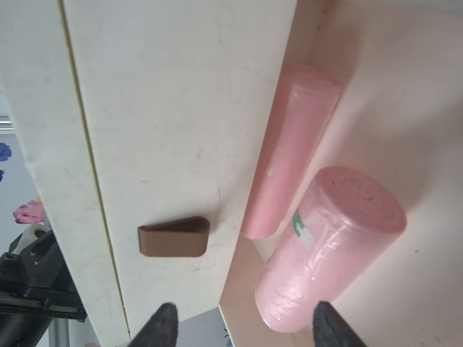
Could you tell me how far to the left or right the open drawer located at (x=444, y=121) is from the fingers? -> Around 9.4 cm to the right.
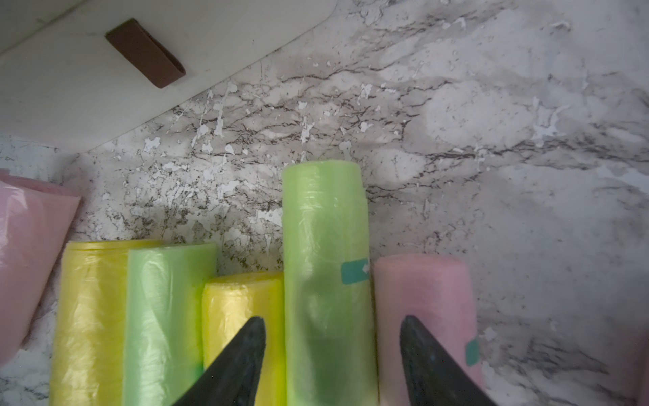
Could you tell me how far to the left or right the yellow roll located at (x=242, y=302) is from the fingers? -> Around 4.6 cm to the left.
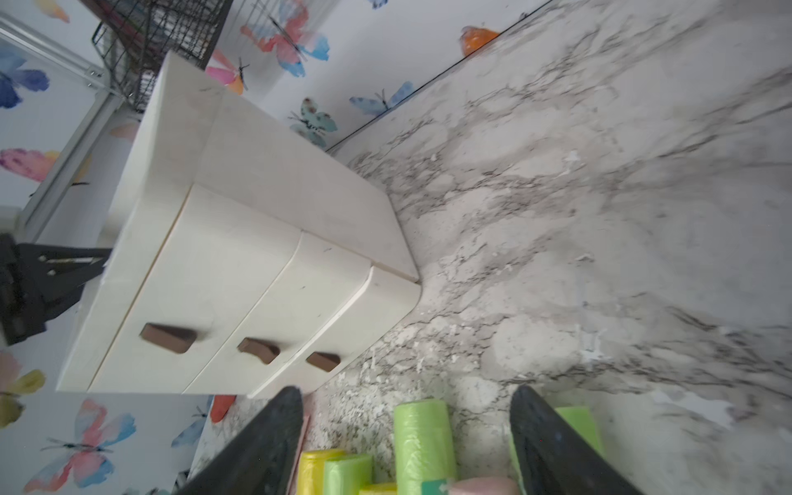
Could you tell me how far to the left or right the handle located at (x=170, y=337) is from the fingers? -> Around 19.0 cm to the left.
